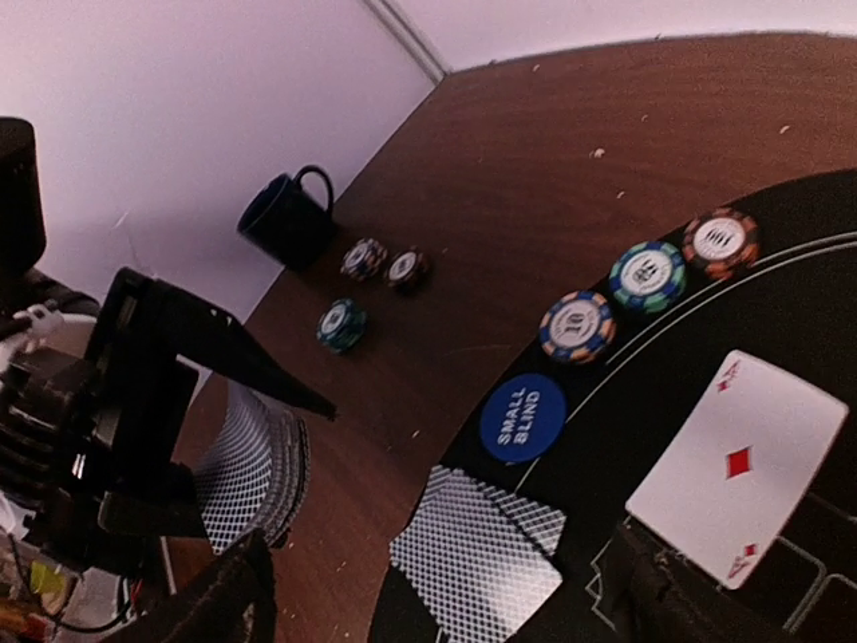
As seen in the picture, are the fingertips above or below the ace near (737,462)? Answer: Below
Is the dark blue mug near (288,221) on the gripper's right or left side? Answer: Left
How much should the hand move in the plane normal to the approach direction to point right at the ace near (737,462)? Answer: Right 4.7 inches, then down 1.0 inches
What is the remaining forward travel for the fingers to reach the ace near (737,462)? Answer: 2.0 inches
